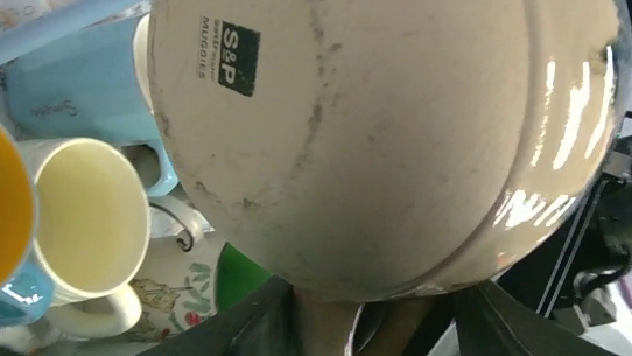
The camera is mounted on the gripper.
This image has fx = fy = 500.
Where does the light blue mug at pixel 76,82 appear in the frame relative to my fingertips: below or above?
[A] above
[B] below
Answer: [A] above
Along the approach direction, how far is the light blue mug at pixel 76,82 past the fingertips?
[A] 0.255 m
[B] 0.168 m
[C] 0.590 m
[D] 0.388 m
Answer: [B] 0.168 m
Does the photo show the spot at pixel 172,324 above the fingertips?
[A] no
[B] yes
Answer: [A] no
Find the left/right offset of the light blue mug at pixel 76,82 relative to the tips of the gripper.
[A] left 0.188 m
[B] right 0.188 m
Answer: [A] left 0.188 m
